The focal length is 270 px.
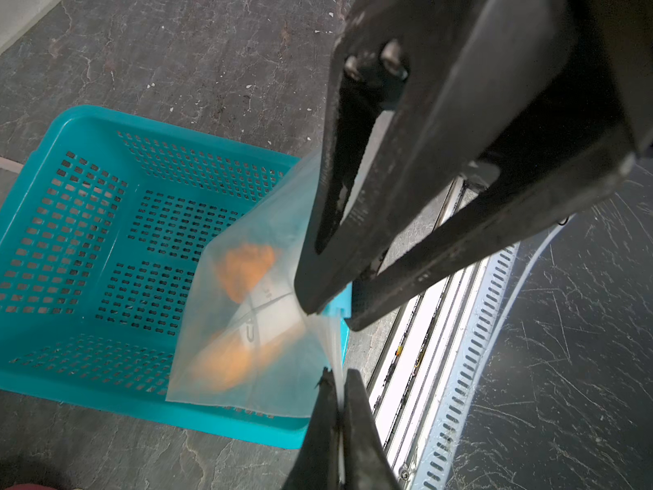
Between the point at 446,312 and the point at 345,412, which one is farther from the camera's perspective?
the point at 446,312

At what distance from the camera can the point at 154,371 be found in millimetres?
307

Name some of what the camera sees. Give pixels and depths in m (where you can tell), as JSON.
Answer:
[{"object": "clear zipper bag", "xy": [256, 339]}, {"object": "teal plastic basket", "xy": [79, 398], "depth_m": 0.258}]

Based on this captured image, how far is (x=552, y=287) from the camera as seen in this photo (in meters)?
0.401

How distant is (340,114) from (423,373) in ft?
1.215

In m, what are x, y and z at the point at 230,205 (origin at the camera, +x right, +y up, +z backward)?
(-0.136, 0.054, -0.400)

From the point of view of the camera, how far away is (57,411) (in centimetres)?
34.8

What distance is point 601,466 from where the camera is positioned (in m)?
0.356

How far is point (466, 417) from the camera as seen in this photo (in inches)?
14.19

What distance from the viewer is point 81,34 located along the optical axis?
453 millimetres

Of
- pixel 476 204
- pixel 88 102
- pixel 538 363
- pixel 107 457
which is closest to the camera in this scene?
pixel 476 204

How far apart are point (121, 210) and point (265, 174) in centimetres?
21.3

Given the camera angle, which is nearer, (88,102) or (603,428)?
(603,428)

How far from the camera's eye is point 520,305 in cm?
39.4

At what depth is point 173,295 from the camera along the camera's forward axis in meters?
0.378

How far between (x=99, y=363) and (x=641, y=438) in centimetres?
68.7

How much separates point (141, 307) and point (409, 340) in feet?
1.163

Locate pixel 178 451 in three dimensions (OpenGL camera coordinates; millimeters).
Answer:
(-173, -226, -343)
